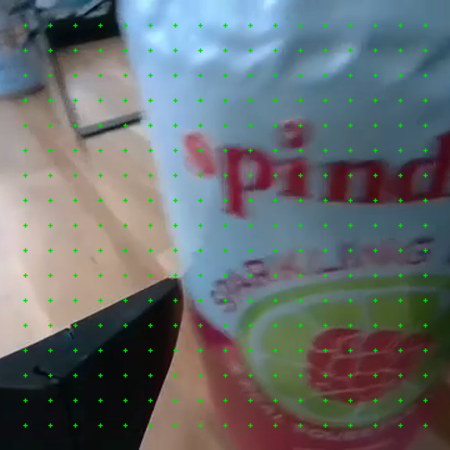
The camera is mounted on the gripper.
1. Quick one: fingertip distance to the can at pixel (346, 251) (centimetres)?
5.3 centimetres
